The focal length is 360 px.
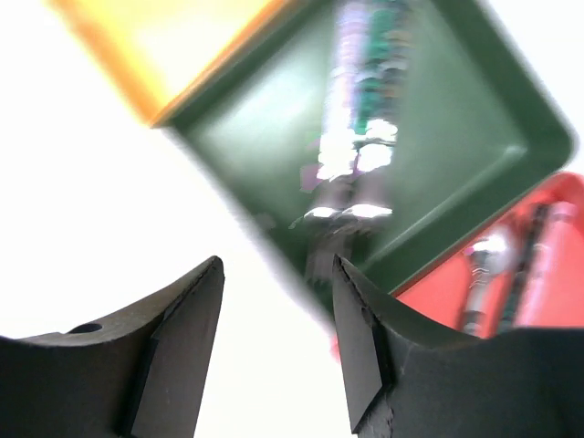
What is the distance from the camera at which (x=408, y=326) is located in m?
0.079

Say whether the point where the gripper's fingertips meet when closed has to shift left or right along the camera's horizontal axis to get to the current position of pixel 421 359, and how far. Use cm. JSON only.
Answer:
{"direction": "right", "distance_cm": 2.4}

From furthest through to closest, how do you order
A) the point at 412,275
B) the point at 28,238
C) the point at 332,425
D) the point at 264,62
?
the point at 332,425 → the point at 28,238 → the point at 264,62 → the point at 412,275

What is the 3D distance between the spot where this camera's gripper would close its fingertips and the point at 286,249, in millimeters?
152

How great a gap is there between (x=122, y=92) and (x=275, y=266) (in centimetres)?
17.3

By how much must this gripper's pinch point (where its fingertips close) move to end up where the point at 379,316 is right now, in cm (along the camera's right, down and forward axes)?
(2.7, 0.5, -6.5)

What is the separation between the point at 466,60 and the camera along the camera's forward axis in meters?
0.261

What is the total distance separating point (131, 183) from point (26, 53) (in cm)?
12.7

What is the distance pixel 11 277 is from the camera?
1.061 feet

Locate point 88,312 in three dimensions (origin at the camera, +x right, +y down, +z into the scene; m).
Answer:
(-0.189, 0.081, 0.328)

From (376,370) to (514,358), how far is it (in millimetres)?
42

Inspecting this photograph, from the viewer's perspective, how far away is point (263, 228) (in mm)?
301

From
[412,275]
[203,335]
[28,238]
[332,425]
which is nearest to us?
[203,335]

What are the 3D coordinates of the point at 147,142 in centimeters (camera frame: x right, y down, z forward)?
(-11.8, -6.7, 29.0)

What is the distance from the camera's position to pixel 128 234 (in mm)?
308

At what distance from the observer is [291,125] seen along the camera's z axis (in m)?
0.279

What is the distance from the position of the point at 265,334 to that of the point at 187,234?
11.3cm

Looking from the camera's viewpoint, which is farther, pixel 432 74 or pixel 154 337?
pixel 432 74

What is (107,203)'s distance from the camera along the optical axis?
30.3 centimetres

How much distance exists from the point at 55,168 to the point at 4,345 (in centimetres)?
31.3

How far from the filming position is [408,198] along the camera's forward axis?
0.286m

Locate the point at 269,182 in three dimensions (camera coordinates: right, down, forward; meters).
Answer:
(-0.018, -0.034, 0.290)

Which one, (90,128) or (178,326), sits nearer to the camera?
(178,326)

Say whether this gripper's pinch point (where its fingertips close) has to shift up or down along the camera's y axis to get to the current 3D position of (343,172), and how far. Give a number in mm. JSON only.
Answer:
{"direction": "up", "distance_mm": 57}

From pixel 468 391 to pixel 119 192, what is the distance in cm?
31.1

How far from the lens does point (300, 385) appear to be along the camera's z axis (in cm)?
33.4
